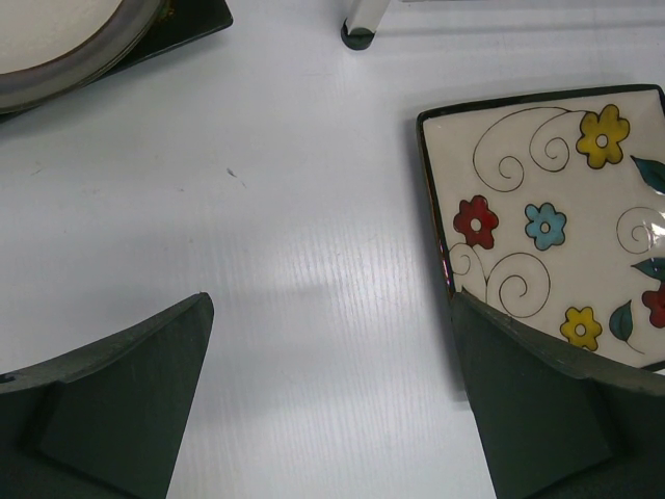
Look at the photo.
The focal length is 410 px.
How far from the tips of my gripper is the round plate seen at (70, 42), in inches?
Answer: 8.1
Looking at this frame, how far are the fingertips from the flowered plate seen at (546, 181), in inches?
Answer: 9.0
